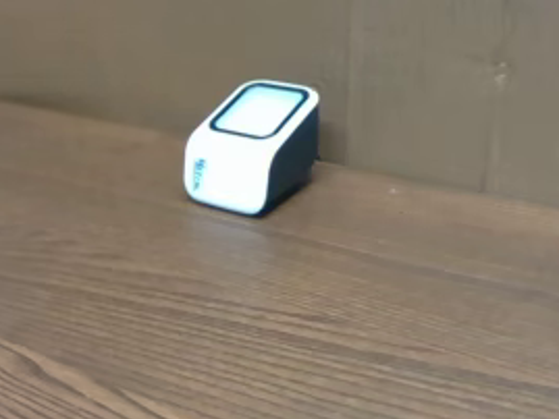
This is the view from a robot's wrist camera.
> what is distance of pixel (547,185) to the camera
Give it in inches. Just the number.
24.0
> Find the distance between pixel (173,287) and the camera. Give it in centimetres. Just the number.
49.6
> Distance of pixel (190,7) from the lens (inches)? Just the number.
29.5
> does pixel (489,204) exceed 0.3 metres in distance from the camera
Yes.
